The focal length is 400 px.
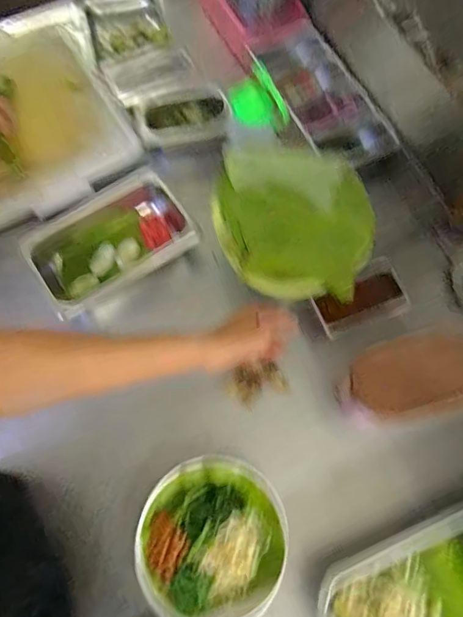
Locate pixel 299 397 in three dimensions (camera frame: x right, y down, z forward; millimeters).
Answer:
(109, 144, 650)

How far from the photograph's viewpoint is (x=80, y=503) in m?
0.587

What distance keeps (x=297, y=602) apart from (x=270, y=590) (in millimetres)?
36

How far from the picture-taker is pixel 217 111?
72.2 centimetres

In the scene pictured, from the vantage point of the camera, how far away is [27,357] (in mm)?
390

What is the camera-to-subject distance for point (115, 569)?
1.841 ft

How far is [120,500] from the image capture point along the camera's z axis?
23.61 inches

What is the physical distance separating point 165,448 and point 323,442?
244 millimetres

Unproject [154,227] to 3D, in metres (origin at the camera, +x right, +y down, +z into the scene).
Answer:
(-0.138, -0.145, 0.724)

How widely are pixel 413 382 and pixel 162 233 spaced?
47.5 centimetres

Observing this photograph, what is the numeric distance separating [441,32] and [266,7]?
32.4cm

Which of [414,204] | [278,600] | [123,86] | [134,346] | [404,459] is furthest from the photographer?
[123,86]

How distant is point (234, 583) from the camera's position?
526mm

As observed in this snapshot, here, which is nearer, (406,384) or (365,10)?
(406,384)

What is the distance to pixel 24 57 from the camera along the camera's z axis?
82.4 cm

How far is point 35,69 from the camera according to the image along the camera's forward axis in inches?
32.21

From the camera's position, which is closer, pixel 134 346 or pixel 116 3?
pixel 134 346

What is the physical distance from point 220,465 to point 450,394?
0.311 m

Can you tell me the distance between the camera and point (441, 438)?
58.8cm

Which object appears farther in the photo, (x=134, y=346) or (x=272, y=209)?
(x=272, y=209)

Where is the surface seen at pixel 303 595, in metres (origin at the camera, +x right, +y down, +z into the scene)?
(0.089, 0.357, 0.504)

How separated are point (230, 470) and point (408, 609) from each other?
11.02 inches

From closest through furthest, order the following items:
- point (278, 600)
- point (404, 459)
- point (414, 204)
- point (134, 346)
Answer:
point (134, 346) < point (278, 600) < point (404, 459) < point (414, 204)
